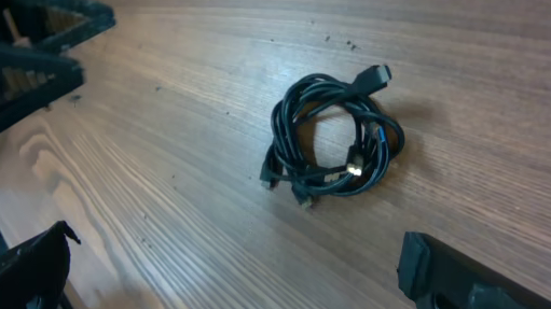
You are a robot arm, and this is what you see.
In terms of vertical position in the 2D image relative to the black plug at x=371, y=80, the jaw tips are further down.
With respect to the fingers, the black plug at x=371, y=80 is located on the right.
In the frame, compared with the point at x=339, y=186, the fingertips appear lower.
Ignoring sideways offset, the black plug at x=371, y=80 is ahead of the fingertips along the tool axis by 207 mm.
